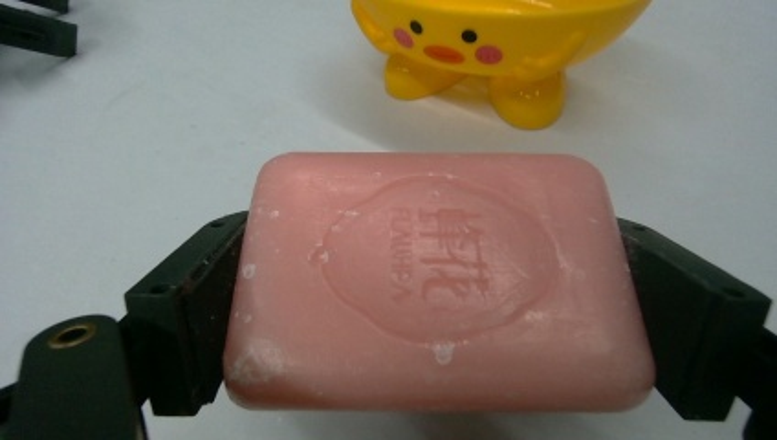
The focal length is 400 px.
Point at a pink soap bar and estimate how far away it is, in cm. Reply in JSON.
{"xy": [435, 297], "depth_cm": 7.0}
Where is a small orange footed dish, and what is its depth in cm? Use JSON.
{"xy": [510, 41], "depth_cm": 13.7}
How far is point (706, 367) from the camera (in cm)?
6.5
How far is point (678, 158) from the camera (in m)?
0.15
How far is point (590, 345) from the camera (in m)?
0.07
